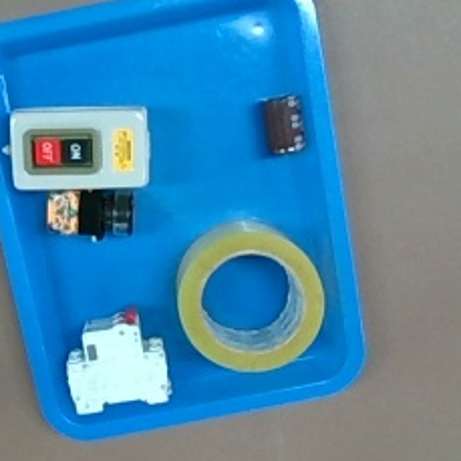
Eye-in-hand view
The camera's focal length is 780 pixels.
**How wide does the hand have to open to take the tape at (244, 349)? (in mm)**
Around 111 millimetres

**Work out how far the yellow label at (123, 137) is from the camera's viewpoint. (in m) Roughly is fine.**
Around 0.56 metres

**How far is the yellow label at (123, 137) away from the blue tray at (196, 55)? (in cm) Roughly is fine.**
Around 10 centimetres

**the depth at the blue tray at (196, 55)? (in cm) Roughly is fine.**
Around 60 centimetres

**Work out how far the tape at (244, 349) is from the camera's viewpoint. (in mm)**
Around 606 millimetres

